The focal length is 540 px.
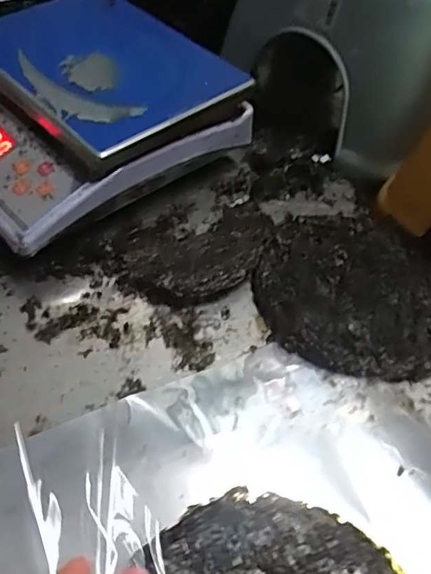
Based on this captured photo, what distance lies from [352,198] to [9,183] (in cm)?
39.0

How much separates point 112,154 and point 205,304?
0.168m

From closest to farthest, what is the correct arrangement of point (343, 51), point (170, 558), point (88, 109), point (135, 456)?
point (170, 558)
point (135, 456)
point (88, 109)
point (343, 51)

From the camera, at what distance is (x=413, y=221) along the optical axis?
2.071 ft

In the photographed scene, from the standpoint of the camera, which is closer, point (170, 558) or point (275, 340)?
point (170, 558)

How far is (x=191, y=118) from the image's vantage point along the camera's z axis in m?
0.570

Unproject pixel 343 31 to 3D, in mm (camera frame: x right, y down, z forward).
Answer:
(126, -260, 635)

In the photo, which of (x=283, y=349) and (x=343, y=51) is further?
(x=343, y=51)

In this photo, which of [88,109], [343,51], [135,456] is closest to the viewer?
[135,456]

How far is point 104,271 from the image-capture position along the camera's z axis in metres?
0.555

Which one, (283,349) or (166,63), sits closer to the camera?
(283,349)

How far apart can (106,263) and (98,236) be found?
0.038 meters

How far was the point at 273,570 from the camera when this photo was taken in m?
0.352

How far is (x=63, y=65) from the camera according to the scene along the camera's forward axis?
58.1 centimetres

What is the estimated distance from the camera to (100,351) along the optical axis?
0.496 m

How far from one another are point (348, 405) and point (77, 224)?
307 millimetres

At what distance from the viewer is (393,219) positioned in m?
0.648

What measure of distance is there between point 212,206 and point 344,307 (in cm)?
18.7

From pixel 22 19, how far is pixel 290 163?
35.2 centimetres

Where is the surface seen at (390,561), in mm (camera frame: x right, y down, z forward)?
(115, 184, 365)

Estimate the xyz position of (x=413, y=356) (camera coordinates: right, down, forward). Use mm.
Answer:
(180, 68, 539)

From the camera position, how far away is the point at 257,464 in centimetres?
43.9

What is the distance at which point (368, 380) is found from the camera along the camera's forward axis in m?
0.514
